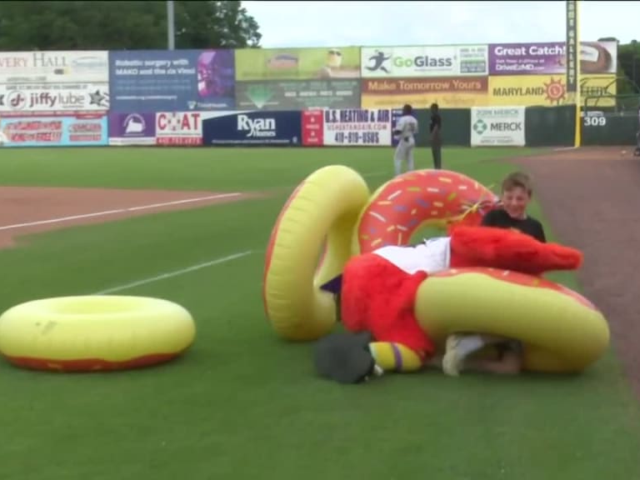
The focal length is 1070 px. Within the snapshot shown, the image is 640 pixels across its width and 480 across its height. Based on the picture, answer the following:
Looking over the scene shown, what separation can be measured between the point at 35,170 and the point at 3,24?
52130 mm

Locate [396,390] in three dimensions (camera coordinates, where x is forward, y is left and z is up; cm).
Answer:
(622, -45, -88)

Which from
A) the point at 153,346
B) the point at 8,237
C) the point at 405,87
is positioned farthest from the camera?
the point at 405,87

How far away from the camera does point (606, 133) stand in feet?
154

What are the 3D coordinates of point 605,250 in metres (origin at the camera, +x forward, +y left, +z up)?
(12.71, -3.40, -0.12)

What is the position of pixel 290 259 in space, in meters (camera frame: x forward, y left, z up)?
(7.27, 0.20, -0.13)

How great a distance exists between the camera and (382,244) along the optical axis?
786 centimetres

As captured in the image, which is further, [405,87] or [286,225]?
[405,87]

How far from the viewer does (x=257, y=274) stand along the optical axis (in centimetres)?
1098

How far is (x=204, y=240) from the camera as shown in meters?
13.9

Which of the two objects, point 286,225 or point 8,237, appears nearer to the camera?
point 286,225

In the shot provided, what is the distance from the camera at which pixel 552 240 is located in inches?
542

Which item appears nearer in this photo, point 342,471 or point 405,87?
point 342,471

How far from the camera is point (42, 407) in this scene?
5907 mm

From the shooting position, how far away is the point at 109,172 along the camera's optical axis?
30.5 meters

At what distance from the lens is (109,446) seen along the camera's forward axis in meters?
5.21

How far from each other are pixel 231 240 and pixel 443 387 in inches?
313

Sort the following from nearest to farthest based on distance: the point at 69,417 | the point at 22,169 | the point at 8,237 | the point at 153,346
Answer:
the point at 69,417 < the point at 153,346 < the point at 8,237 < the point at 22,169

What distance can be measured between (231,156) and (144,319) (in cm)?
3341

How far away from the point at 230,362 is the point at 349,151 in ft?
126

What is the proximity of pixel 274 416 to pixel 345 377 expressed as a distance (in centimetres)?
77

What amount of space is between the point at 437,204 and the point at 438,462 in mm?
3513

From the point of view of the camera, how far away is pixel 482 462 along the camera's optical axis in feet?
16.2
